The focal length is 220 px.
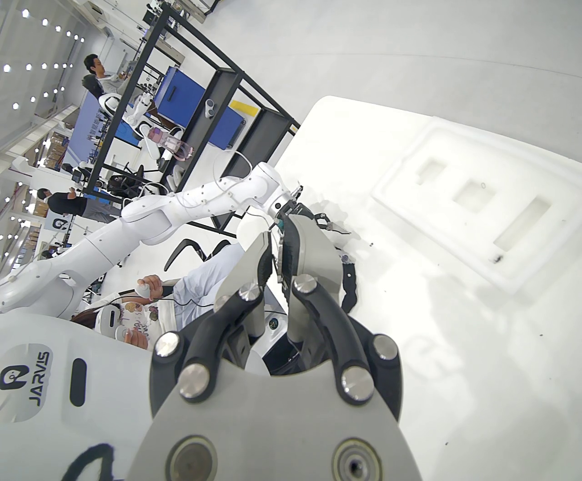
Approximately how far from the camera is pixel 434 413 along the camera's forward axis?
0.34 meters

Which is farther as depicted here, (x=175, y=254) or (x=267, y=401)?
(x=175, y=254)

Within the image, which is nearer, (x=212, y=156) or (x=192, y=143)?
(x=192, y=143)

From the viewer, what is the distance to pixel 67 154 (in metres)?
4.53

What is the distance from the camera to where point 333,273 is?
101mm

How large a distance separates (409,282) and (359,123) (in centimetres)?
45.6

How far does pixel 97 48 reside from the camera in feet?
15.87

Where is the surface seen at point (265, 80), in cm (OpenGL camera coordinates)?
(-19.2, 179.4, -252.4)

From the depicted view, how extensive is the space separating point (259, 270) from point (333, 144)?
639 millimetres

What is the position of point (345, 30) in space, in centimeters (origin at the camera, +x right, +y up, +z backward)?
(58.2, 181.0, -183.5)

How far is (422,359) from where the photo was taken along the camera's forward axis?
1.237ft

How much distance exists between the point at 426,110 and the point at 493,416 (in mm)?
1430

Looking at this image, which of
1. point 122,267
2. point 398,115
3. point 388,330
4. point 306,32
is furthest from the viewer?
point 122,267

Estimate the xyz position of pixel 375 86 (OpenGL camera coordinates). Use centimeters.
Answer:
(66.7, 102.8, -147.4)

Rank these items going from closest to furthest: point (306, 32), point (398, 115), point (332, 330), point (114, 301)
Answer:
point (332, 330) < point (398, 115) < point (114, 301) < point (306, 32)

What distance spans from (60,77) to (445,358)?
815.9cm

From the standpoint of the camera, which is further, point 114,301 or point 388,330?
point 114,301

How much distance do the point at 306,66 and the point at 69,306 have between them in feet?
8.30

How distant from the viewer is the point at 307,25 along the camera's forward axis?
2276mm

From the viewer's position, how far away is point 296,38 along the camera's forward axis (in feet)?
7.71

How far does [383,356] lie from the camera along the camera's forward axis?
6.6cm

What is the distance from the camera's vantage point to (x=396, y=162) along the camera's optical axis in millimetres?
466

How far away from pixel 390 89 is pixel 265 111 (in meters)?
0.86
